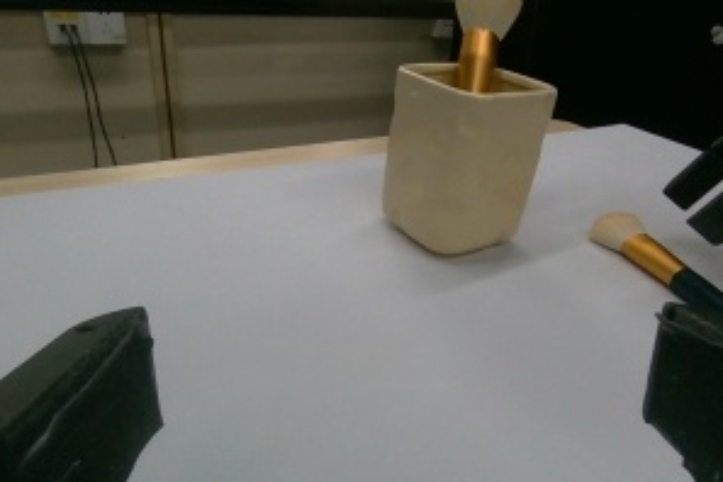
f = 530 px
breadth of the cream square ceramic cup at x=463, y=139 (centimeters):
9.6
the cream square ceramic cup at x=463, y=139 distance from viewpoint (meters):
0.307
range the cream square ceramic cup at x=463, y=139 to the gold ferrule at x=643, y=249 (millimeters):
160
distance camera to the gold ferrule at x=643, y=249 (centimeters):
36.4
